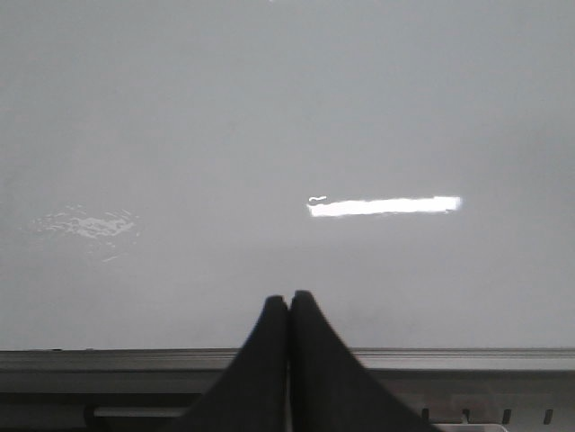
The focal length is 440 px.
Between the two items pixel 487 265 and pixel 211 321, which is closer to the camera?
pixel 487 265

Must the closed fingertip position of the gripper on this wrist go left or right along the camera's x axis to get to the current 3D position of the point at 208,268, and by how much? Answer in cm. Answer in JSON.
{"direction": "left", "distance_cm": 7.6}

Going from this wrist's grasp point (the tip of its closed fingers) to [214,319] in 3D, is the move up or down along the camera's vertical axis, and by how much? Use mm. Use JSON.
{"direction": "down", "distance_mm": 70}

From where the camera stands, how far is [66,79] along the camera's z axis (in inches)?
16.85

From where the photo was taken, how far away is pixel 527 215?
363mm

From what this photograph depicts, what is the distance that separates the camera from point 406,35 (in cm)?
38.0

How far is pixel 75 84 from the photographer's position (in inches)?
16.79

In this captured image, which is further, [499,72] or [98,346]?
[98,346]

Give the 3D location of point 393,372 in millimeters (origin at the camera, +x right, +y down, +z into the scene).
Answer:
(85, 139, 371)

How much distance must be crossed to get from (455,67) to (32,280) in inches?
17.04

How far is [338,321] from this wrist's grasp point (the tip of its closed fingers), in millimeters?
276

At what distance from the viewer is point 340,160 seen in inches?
15.19

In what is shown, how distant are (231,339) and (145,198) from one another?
152 millimetres

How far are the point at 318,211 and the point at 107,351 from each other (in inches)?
9.27

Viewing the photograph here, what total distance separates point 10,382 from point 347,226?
37.5 cm

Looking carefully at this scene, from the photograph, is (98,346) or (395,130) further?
(98,346)

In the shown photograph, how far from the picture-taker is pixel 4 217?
0.433 meters

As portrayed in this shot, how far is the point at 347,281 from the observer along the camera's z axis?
1.252 feet

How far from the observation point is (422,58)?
0.378 meters

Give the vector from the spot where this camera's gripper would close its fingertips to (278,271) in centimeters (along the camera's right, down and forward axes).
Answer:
(-1.2, 2.6, 27.4)

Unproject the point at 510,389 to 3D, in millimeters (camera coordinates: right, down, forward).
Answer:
(205, 170, 414)

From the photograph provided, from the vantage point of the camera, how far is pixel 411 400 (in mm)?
446

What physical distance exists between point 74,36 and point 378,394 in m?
0.465

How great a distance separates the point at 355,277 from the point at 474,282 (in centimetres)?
9.8

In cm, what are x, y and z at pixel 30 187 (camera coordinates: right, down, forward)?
(-25.2, -1.8, 43.0)
